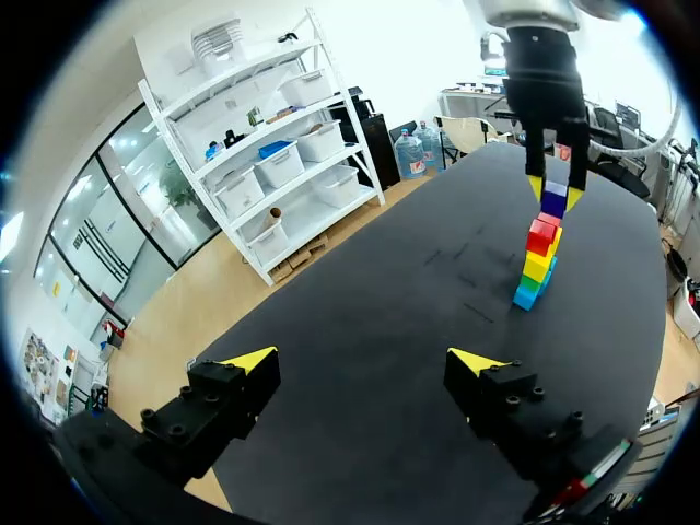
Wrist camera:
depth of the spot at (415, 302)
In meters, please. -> I'd estimate 0.34 m.
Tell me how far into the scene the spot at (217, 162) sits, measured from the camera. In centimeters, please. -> About 108 cm.
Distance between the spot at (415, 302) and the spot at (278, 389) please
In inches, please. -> About 10 in.
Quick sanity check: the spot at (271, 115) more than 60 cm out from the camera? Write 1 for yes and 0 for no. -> 1
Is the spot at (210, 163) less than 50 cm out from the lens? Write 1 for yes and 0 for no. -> 0
